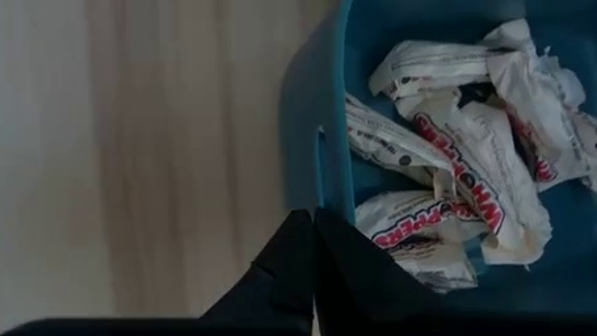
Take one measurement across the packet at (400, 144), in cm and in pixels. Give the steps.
Real span ≈ 1.7 cm
Edge pixels: (386, 168), (408, 131)
Span in the image = √((408 - 386)² + (168 - 131)²) = 43 px
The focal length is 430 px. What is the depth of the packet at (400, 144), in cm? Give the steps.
Distance = focal length × real span / span in the image = 430 × 1.7 / 43 = 17.0 cm
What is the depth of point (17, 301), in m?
0.154
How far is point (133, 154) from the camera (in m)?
0.163
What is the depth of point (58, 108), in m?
0.156
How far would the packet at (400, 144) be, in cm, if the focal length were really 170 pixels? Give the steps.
Distance = focal length × real span / span in the image = 170 × 1.7 / 43 = 6.7 cm
